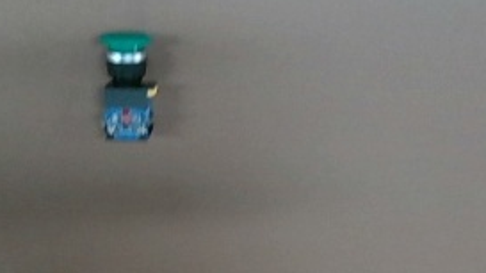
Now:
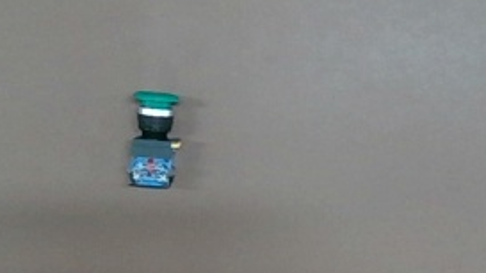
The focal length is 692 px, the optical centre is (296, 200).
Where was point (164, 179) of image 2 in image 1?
[143, 130]
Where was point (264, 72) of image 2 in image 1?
[245, 1]
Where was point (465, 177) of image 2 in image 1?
[472, 107]
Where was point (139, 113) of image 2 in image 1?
[108, 59]
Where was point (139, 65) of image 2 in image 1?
[103, 0]
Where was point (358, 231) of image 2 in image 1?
[358, 170]
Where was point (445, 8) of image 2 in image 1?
out of view
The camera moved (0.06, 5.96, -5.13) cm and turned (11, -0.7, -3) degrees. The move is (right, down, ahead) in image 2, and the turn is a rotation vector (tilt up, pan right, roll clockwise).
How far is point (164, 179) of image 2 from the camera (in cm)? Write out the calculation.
Same point in image 1: (143, 130)
Lens distortion: small
With the camera's turn undone = (143, 130) rotated by (-11, 0.7, 3) degrees = (153, 256)
Shift in y = 256 − 179 = 77 px
Pixels from centre = 256 − 200 = 56 px
Depth = (focal length × move down − pixels from centre × move ahead) / shift = (692 × 5.96 − 56 × (-5.13)) / 77 = (4124.32 − (-287.28)) / 77 = 4411.6 / 77 = 57.3 cm
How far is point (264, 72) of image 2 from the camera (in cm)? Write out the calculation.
Same point in image 1: (245, 1)
Lens distortion: small
With the camera's turn undone = (245, 1) rotated by (-11, 0.7, 3) degrees = (262, 137)
Shift in y = 137 − 72 = 65 px
Pixels from centre = 137 − 200 = -63 px
Depth = (focal length × move down − pixels from centre × move ahead) / shift = (692 × 5.96 − (-63) × (-5.13)) / 65 = (4124.32 − 323.19) / 65 = 3801.13 / 65 = 58.5 cm
